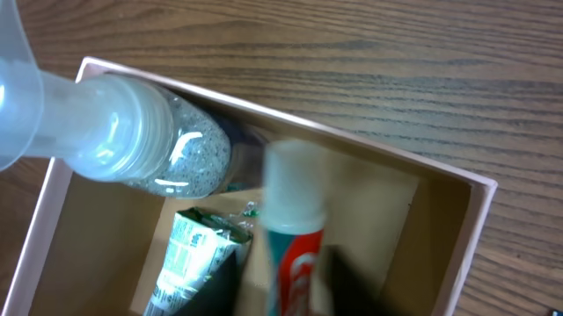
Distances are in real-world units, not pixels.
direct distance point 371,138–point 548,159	0.107 meters
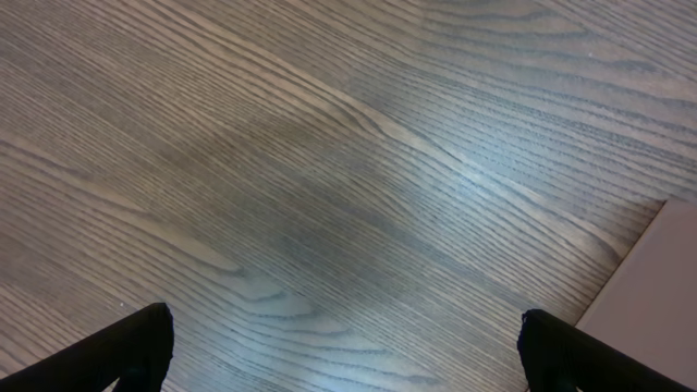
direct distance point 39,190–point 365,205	0.278 meters
